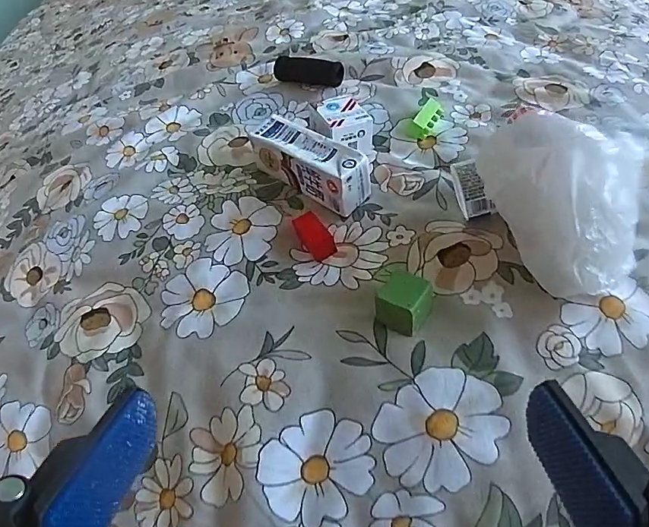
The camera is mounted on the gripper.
The distance between the lens and the red block located at column 315, row 237 is 38 centimetres.
Measured from the camera, the smaller white box located at column 342, row 123 is 42 centimetres away.
Out of the green cube located at column 403, row 301 and the white carton located at column 311, row 167, the one further from the camera is the white carton.
The nearer to the camera, of the point at column 339, row 501 and the black roll located at column 308, row 70, is the point at column 339, row 501.
The camera is separated from the point at column 21, row 282 by 42 centimetres.
